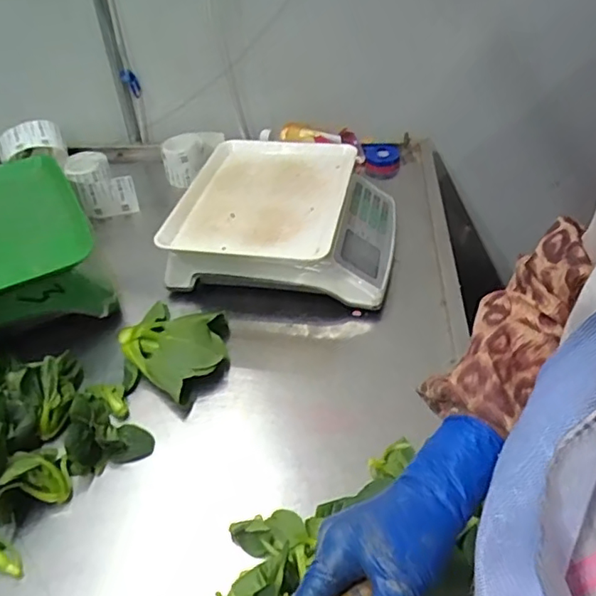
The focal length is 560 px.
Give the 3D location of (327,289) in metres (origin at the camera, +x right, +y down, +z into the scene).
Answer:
(0.035, -0.010, 0.676)

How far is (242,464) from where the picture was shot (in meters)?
0.55

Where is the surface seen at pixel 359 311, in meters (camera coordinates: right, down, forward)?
(0.074, 0.017, 0.681)

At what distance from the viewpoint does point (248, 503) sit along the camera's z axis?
1.668 feet

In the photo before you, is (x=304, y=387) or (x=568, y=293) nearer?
(x=568, y=293)

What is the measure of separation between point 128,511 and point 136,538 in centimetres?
3.0

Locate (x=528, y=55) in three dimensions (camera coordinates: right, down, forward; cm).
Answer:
(38.9, -41.0, 95.1)

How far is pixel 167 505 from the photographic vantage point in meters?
0.51

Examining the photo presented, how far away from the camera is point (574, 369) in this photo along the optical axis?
26.1cm

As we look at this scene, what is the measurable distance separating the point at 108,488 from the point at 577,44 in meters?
1.00

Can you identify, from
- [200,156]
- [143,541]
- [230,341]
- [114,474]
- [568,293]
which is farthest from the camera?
[200,156]

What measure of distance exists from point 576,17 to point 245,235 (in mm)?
721

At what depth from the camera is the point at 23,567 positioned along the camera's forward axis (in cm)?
47.7

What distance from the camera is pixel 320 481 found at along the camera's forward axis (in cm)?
51.6

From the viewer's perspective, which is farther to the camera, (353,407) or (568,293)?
(353,407)

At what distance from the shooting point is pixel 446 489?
334mm

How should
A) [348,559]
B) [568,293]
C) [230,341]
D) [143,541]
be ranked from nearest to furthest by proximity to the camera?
[348,559] < [568,293] < [143,541] < [230,341]

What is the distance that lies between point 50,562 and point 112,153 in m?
0.74

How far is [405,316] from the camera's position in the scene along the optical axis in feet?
2.24

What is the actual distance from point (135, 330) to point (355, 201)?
0.33 m

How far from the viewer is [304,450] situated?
0.55 meters

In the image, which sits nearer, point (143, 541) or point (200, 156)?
point (143, 541)

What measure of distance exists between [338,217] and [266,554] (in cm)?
38.3
